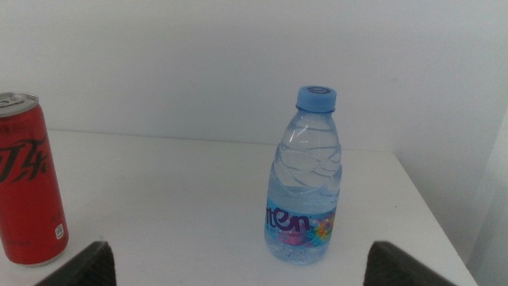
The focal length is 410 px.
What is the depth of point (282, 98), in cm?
61.7
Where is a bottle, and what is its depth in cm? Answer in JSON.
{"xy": [305, 166], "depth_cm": 34.6}
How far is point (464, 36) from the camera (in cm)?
54.8
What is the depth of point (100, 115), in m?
0.666
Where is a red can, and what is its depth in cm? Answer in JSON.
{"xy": [4, 117], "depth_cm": 30.4}
